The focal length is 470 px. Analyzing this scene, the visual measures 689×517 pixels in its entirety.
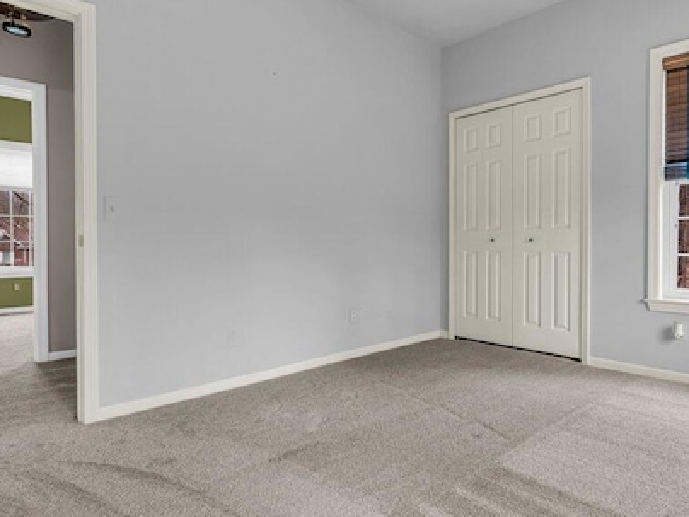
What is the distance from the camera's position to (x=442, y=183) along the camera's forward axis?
469 cm

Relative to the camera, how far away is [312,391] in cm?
318

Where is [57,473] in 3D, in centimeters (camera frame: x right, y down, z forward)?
(-119, 91, 220)

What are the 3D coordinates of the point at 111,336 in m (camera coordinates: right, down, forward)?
(-1.28, 0.44, 2.87)

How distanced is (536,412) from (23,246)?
7074mm

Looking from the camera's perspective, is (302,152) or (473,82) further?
(473,82)

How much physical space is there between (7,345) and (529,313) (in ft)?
15.9

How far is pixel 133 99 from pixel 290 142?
41.9 inches

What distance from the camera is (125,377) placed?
2923 millimetres

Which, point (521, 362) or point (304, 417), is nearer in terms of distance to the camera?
point (304, 417)

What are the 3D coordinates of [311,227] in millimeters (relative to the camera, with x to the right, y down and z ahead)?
(-234, -242, 3718)

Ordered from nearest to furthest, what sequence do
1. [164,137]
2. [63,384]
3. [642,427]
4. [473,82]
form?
1. [642,427]
2. [164,137]
3. [63,384]
4. [473,82]

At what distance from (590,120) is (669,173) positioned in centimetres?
70

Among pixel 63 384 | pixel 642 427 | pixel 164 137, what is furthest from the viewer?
pixel 63 384

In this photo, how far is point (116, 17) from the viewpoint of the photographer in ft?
9.27

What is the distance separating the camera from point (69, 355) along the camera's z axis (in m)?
4.45

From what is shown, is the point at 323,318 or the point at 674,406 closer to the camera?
the point at 674,406

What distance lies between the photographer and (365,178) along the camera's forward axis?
4.08 meters

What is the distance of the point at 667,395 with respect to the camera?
2.77 metres

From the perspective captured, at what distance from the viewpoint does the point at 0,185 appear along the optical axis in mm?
6782

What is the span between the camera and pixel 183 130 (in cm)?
308

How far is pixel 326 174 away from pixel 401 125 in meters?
1.05

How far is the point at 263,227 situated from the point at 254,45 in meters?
1.28
